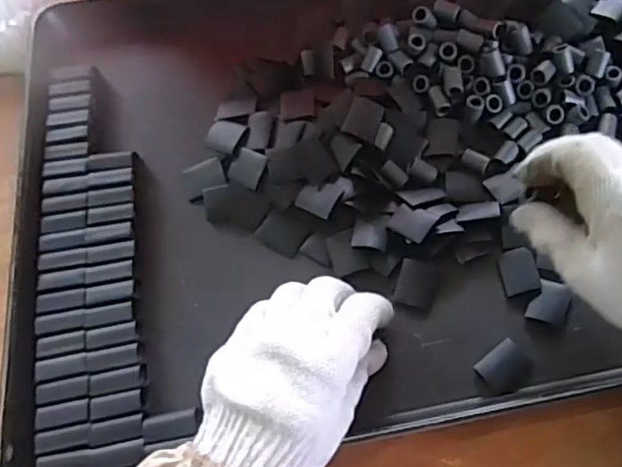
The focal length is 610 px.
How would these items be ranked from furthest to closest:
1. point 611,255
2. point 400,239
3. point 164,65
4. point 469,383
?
point 164,65 → point 400,239 → point 469,383 → point 611,255

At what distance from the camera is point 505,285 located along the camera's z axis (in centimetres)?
40.2

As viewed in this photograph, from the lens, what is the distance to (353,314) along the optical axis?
348mm

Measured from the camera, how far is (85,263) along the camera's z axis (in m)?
0.447

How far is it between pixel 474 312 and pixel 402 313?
4.9 centimetres

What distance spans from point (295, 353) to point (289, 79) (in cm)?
24.5

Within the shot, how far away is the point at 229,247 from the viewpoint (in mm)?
455

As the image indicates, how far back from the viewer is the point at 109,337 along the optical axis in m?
0.417

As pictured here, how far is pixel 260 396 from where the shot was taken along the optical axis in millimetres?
318

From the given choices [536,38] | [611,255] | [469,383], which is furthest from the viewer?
[536,38]

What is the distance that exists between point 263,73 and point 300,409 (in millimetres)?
280

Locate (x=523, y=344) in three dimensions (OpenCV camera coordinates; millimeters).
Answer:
(142, 75, 383)

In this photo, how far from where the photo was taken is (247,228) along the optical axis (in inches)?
17.91

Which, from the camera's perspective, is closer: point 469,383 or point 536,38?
point 469,383

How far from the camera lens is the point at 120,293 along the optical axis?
43.2cm

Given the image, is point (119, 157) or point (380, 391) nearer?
point (380, 391)

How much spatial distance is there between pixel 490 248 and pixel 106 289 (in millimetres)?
262

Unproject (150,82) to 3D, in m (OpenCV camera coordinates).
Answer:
(-0.124, -0.120, 0.521)

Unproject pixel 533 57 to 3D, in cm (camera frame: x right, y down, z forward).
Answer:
(17.8, -14.0, 46.2)

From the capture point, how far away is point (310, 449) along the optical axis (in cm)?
31.7

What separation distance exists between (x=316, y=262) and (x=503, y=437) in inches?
6.89

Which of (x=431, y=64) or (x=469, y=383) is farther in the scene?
(x=431, y=64)

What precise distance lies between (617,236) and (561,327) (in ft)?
0.353
